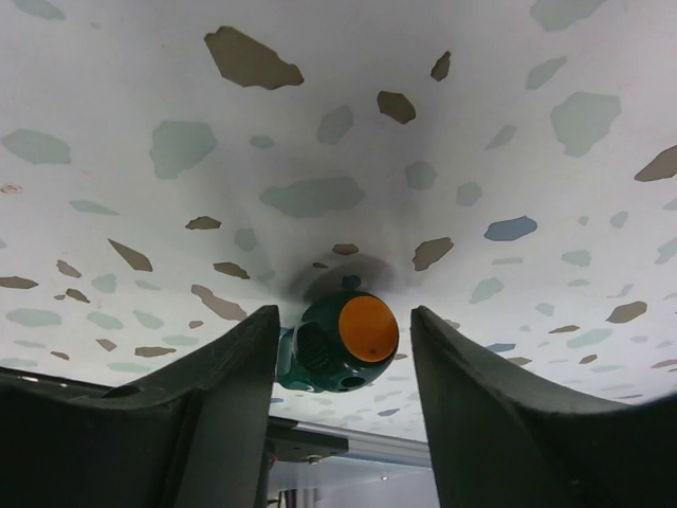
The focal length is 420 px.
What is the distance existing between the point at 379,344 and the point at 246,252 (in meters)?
0.052

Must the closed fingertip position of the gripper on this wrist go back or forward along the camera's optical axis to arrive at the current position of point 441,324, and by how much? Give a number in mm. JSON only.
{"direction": "back", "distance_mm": 30}

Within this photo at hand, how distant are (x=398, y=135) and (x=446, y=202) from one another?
2.9cm

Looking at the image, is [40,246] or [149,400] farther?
[40,246]

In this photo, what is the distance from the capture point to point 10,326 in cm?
16.9

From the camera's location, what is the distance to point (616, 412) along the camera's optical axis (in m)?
0.039

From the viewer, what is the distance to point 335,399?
0.271 m

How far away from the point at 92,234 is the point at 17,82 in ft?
0.164

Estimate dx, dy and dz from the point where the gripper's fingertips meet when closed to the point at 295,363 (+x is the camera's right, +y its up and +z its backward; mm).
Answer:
(-17, -20, -3)

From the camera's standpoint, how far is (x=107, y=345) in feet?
0.619

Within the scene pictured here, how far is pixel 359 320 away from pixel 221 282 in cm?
5.1

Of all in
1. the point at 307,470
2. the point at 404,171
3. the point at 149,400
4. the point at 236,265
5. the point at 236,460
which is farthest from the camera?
the point at 307,470

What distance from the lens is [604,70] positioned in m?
0.086

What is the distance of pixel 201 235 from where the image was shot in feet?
0.412

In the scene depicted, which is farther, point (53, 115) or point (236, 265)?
point (236, 265)

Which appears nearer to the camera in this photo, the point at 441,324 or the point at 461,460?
the point at 461,460

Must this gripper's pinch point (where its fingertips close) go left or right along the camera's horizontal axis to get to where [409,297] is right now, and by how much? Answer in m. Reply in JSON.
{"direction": "right", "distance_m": 0.026}

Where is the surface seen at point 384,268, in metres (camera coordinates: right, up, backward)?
(0.013, -0.003, -0.145)

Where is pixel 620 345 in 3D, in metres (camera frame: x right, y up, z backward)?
(0.143, -0.045, -0.216)

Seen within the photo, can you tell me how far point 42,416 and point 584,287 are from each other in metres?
0.174

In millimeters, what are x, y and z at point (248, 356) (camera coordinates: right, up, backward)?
(-23, -22, -97)

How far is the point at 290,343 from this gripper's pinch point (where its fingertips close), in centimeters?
2.9

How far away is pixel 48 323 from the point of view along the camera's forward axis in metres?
0.168

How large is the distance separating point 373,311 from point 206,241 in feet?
0.191

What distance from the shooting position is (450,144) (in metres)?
0.101

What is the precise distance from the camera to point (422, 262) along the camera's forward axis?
0.143 m

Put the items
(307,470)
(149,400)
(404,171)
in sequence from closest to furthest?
(149,400) < (404,171) < (307,470)
